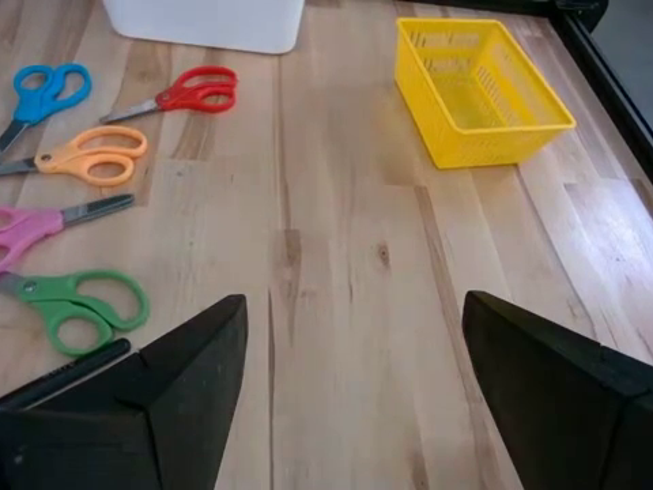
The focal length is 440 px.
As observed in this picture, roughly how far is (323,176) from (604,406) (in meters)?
0.309

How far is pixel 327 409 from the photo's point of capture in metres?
0.262

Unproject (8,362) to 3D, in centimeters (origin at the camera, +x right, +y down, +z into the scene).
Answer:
(-18.0, 6.7, 24.9)

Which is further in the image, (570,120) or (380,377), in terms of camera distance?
(570,120)

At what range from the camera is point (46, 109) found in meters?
0.347

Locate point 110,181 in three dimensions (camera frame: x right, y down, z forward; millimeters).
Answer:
(-157, -46, 320)

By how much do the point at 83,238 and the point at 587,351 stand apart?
1.002 feet

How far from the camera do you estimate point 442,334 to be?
300 millimetres

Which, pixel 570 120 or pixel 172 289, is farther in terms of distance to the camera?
pixel 570 120

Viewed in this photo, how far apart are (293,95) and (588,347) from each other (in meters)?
0.374

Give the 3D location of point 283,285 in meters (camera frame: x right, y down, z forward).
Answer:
(-0.029, 0.027, 0.302)

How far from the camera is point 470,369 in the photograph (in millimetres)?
288

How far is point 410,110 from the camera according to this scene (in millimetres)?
421

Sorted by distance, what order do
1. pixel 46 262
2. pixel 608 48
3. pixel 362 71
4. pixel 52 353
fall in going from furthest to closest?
pixel 608 48 > pixel 362 71 > pixel 46 262 > pixel 52 353

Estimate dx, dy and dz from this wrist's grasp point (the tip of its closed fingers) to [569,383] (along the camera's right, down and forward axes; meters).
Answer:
(0.030, 0.005, -0.036)

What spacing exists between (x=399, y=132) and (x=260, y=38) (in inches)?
6.36

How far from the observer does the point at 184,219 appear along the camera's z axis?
0.318 metres

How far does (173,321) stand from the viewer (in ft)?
0.906

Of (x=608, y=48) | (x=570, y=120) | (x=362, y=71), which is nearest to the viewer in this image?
(x=570, y=120)

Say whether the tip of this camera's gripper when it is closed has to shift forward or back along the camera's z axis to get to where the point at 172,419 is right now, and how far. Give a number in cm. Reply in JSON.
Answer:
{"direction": "back", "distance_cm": 4.4}

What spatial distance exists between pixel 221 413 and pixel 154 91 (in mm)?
366

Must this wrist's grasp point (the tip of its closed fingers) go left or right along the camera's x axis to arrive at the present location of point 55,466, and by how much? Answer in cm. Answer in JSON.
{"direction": "left", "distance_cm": 3.6}

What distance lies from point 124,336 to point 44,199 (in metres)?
0.125

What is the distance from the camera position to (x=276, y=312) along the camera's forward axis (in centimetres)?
29.1

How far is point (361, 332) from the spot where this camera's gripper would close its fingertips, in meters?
0.187

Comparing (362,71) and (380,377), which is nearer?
(380,377)

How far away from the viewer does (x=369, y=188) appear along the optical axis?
0.362m
